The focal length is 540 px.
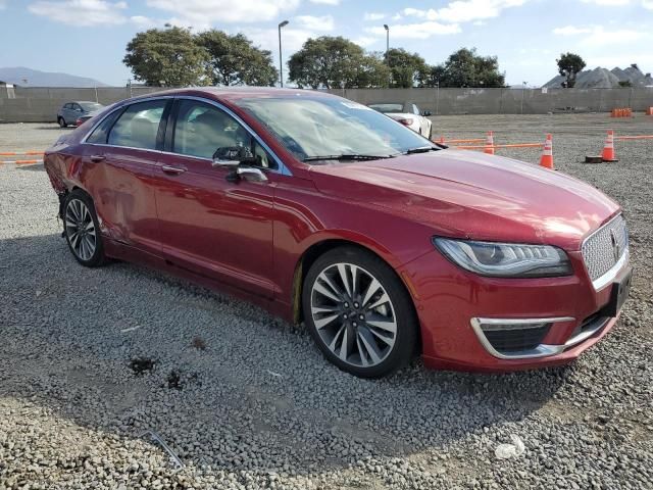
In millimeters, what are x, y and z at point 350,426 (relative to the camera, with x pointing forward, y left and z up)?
(2762, -123, -930)

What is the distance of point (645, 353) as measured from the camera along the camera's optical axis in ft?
11.2

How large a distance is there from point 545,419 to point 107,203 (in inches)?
154

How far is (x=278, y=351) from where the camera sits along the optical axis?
355 centimetres

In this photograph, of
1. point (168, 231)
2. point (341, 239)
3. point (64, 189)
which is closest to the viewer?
point (341, 239)

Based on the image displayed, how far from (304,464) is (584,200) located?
220cm

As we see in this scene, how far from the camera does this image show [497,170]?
139 inches

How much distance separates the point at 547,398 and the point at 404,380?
2.59ft

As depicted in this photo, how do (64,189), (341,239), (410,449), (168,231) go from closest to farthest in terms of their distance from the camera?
(410,449)
(341,239)
(168,231)
(64,189)

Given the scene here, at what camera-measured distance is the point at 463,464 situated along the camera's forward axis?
2.47m

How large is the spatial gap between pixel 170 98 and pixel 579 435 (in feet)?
12.0

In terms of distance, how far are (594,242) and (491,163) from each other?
106cm

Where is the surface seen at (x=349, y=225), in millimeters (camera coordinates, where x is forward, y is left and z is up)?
(2990, -128, 111)

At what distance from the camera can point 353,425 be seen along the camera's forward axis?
277cm

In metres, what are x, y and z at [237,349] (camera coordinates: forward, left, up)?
(3.59, 0.60, -0.70)

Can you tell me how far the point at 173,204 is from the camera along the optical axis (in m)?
4.08

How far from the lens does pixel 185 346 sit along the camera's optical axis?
3.64 meters

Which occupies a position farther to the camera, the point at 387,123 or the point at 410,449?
the point at 387,123

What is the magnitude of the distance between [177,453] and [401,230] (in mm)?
1551

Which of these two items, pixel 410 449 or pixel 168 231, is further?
pixel 168 231

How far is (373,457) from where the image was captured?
252 centimetres

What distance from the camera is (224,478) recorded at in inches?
94.0

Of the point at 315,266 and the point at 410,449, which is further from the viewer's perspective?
the point at 315,266
